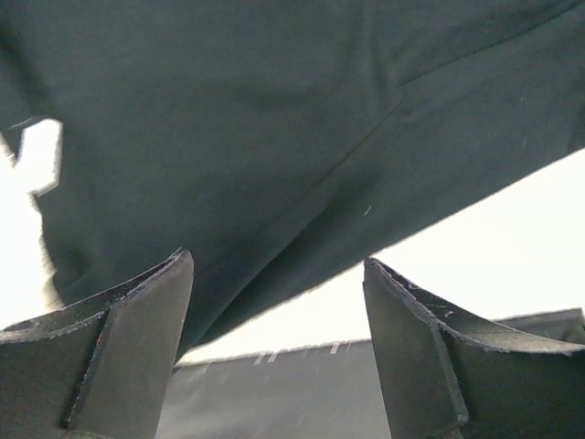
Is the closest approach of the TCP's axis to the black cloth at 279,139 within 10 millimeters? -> no
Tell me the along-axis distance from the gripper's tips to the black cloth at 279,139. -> About 11.0 centimeters.
